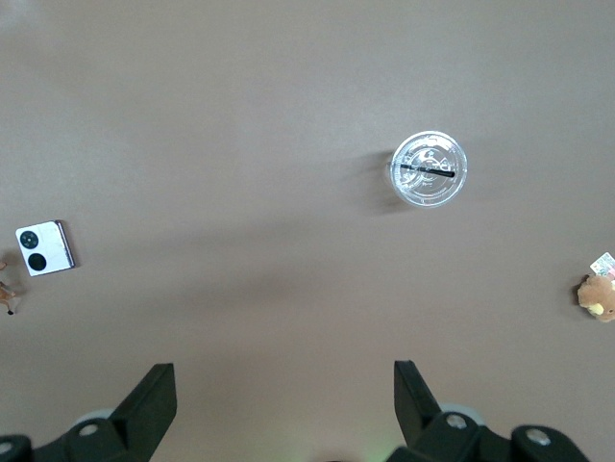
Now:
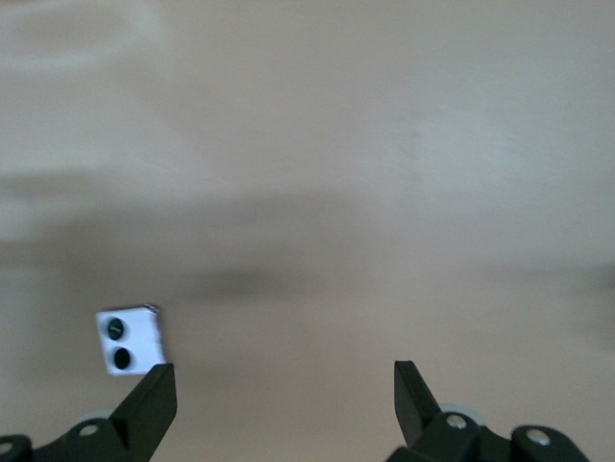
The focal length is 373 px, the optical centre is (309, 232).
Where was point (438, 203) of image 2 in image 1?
[249, 125]
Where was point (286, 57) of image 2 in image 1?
[132, 29]
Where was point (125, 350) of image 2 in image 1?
[38, 255]
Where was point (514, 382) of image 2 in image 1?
[318, 246]
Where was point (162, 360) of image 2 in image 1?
[69, 259]
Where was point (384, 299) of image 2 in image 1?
[222, 197]
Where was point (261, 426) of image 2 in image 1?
[150, 303]
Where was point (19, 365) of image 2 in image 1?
out of view
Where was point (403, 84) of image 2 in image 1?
[214, 43]
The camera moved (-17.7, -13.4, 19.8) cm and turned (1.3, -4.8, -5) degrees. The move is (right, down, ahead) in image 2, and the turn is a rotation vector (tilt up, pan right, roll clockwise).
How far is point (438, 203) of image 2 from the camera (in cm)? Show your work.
Same point in image 1: (249, 125)
Lens distortion: small
With the camera's turn undone = (249, 125) rotated by (-1.3, 4.8, 5) degrees = (290, 132)
Disparity in x = 290 - 438 = -148 px
Pixels from centre = 290 - 309 = -19 px
Depth = (focal length · move right - pixels from centre · move ahead) / disparity = (373 · (-17.7) - (-19) · 19.8) / (-148) = (-6602.1 - (-376.2)) / (-148) = -6225.9 / (-148) = 42.1 cm
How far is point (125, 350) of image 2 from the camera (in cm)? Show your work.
Same point in image 1: (38, 255)
Lens distortion: small
With the camera's turn undone = (38, 255) rotated by (-1.3, 4.8, 5) degrees = (82, 241)
Disparity in y = 241 - 350 = -109 px
Pixels from centre = 241 - 232 = 9 px
Depth = (focal length · move down - pixels from centre · move ahead) / disparity = (373 · (-13.4) - 9 · 19.8) / (-109) = (-4998.2 - 178.2) / (-109) = -5176.4 / (-109) = 47.5 cm
